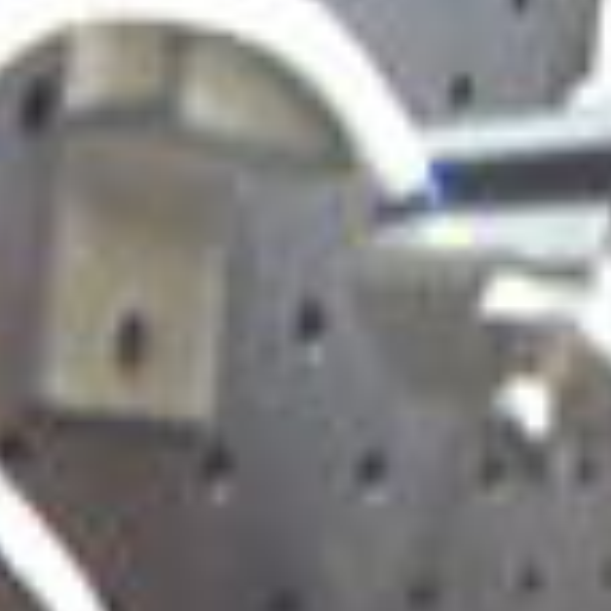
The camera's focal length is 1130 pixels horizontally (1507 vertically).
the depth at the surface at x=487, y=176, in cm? 13.5 cm.
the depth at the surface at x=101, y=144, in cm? 14.5 cm.
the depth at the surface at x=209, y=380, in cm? 16.0 cm.
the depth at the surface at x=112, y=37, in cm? 14.6 cm.
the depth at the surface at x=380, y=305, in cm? 13.2 cm.
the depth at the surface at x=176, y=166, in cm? 15.3 cm.
